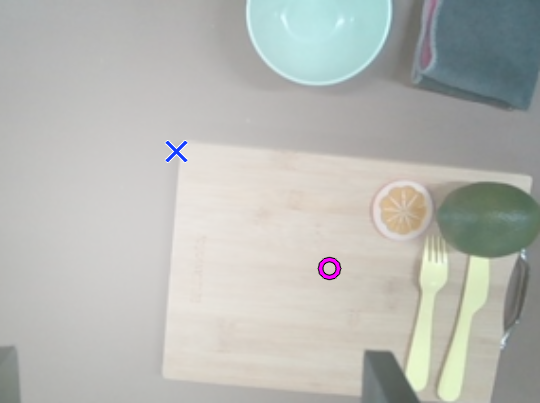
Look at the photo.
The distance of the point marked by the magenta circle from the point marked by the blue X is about 0.183 m.
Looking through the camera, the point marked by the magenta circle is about 0.567 m away.
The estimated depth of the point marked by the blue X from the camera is 0.546 m.
